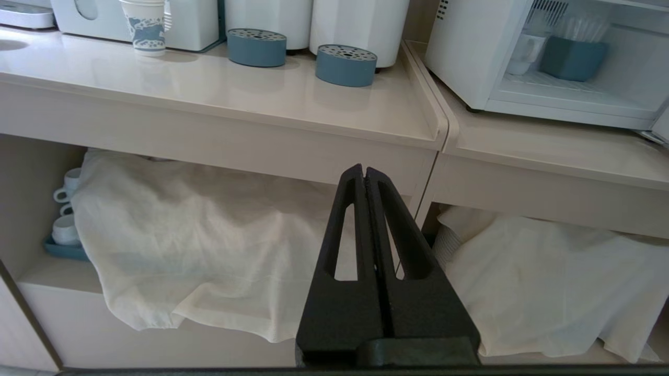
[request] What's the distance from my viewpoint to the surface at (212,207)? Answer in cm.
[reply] 74.7
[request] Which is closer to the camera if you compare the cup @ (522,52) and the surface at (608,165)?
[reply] surface at (608,165)
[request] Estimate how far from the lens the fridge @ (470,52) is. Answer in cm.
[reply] 61.9
